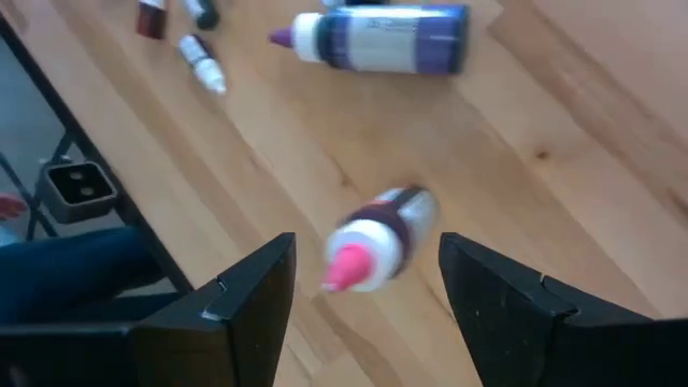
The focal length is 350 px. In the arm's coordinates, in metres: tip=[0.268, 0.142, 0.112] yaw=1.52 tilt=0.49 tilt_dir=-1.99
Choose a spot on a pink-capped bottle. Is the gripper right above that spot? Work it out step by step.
Pink-capped bottle: at (375, 242)
Going straight down, the gripper lands at: (447, 190)
Gap right in the picture ≈ -0.010 m
Gap up in the picture ≈ -0.006 m
Picture right, in the arm's axes = (cos(yaw), sin(yaw)) = (cos(1.52), sin(1.52)) = (0.051, 0.999)
Picture up, in the arm's axes = (-sin(yaw), cos(yaw)) = (-0.999, 0.051)
Move = gap right × picture right + gap up × picture up = -0.010 × (0.051, 0.999) + (-0.006) × (-0.999, 0.051) = (0.005, -0.010) m
Target = tip + move = (0.268, 0.142) + (0.005, -0.010) = (0.273, 0.132) m
Distance to move = √(0.005² + (-0.010)²) = 0.011 m
Lined up (within 0.02 m)? 0.011 < 0.02, so yes
